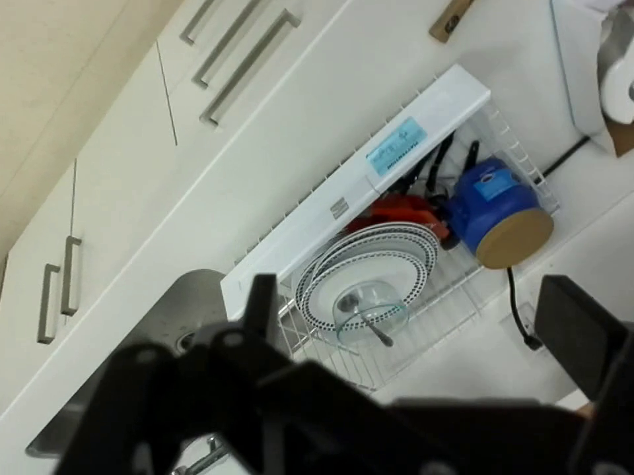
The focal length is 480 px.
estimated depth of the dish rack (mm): 1107
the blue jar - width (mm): 203
